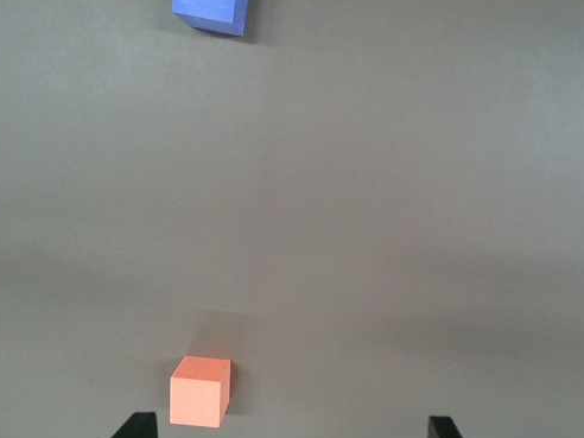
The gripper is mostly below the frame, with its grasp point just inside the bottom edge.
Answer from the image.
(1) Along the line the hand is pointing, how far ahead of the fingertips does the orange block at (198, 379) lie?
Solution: Looks like 37.2 cm.
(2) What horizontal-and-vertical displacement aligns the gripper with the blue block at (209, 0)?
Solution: 9.9 cm to the left and 27.1 cm up in the gripper's own frame.
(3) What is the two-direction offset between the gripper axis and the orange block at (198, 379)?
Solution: The sideways and vertical offset from the gripper's axis to the orange block at (198, 379) is 13.9 cm to the left and 13.0 cm down.
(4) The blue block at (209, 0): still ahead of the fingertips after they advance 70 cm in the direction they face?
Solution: nope
